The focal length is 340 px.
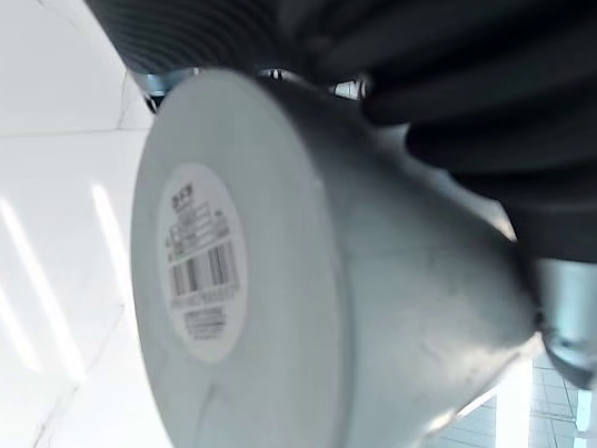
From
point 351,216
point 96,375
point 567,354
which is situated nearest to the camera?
point 351,216

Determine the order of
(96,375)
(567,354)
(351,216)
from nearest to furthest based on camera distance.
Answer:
(351,216) < (567,354) < (96,375)

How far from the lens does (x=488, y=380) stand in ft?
0.224

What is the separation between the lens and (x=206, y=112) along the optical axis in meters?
0.068

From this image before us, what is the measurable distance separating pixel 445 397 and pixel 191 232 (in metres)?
0.060

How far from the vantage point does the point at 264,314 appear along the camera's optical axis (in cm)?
6.1

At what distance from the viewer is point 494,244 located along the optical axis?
0.068 m

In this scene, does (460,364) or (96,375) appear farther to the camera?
(96,375)

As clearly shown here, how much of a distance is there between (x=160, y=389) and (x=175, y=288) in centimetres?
3.1

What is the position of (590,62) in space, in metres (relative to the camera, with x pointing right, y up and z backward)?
(0.037, 0.021, -0.042)

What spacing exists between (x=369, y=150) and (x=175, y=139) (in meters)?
0.046

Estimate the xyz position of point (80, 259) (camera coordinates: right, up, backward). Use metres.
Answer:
(-0.415, -0.067, -0.643)

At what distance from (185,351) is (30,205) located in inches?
25.85

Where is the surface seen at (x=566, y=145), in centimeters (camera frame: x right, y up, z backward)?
(3.8, 1.1, -4.7)

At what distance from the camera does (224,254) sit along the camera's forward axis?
0.223ft

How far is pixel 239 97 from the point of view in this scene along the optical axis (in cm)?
6.2

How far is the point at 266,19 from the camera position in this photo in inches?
2.64

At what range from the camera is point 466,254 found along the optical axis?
63mm

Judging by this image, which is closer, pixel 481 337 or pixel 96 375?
pixel 481 337

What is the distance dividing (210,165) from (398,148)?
1.50 inches

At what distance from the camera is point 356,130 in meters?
0.063

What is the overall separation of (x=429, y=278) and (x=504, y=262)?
0.84 inches
